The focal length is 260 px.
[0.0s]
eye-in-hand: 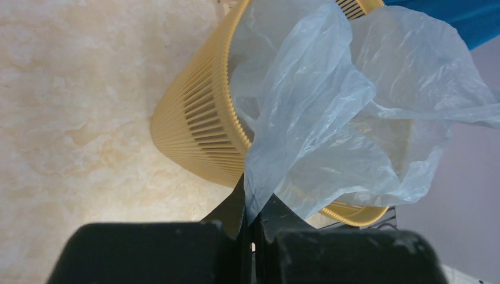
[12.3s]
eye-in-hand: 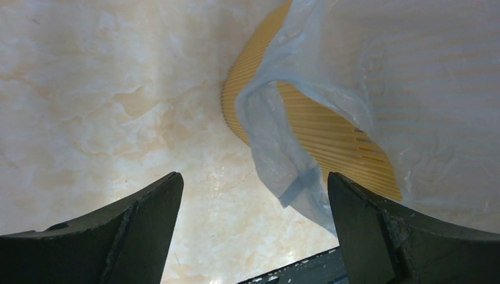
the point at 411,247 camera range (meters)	0.068
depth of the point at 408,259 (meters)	0.069
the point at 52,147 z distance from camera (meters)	0.229
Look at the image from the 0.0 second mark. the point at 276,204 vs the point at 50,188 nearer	point at 276,204
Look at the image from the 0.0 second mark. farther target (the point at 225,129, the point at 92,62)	point at 92,62
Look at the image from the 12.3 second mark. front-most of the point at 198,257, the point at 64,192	point at 64,192
